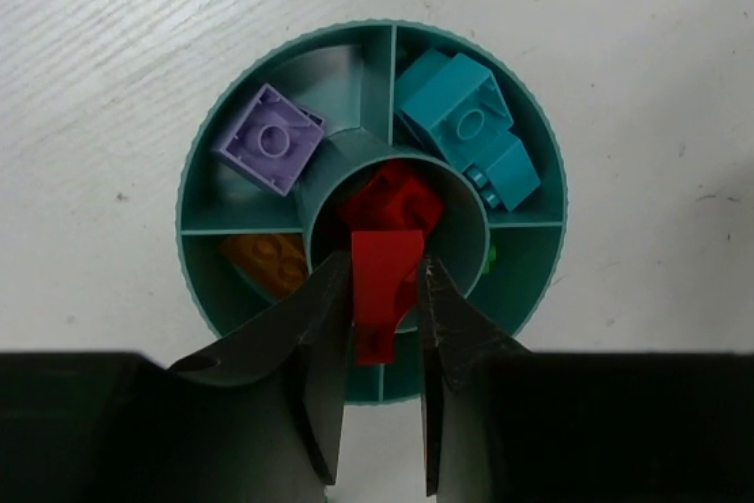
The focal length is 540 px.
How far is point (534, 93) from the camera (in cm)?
30.3
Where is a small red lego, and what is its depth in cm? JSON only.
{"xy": [385, 256], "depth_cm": 14.1}
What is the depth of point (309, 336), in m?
0.087
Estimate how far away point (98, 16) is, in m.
0.246
